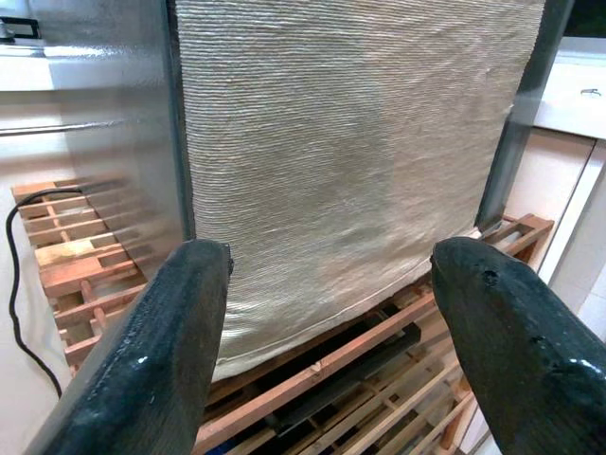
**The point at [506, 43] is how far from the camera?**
That's 0.312 m.

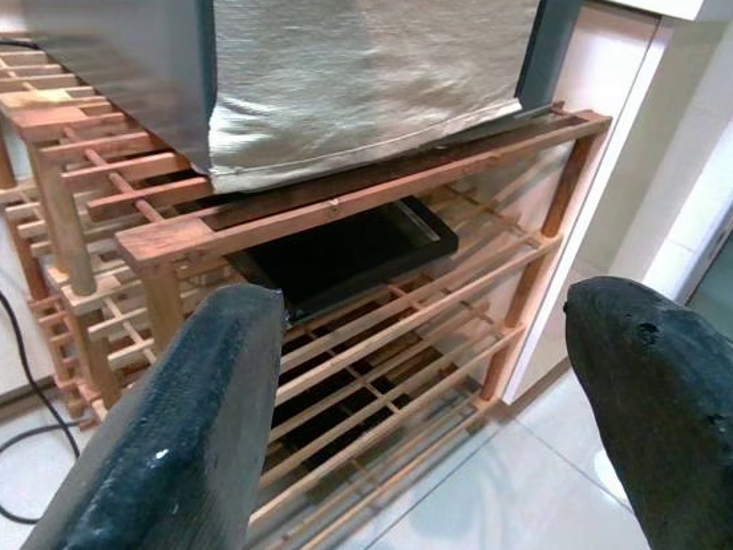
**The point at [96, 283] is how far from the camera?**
That's 0.565 m.

